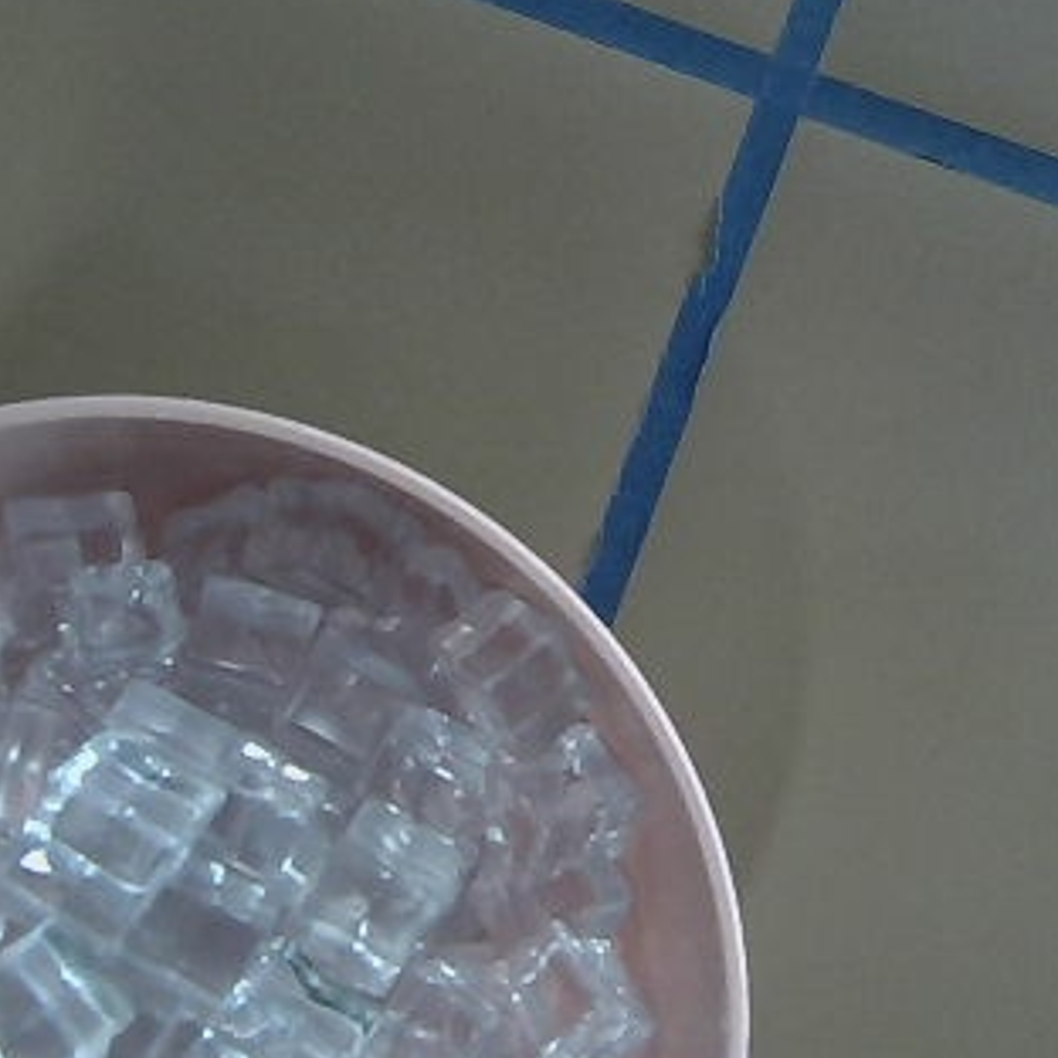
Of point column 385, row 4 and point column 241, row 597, point column 385, row 4 is lower.
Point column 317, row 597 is 4.8 centimetres above the table.
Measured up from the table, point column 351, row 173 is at 0.0 centimetres.
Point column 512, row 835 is 4.6 centimetres above the table.
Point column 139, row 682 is 5.5 centimetres above the table.
